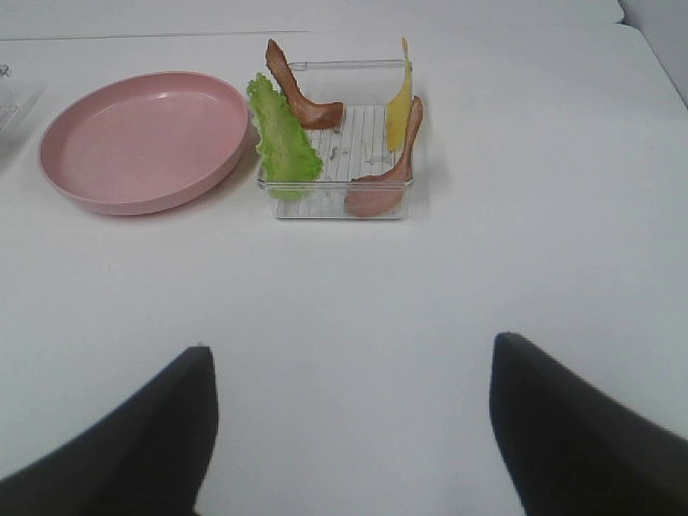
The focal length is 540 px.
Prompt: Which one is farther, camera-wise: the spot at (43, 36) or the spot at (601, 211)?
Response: The spot at (43, 36).

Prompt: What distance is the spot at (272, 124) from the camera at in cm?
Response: 47.0cm.

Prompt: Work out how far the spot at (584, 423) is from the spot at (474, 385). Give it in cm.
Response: 30.1cm.

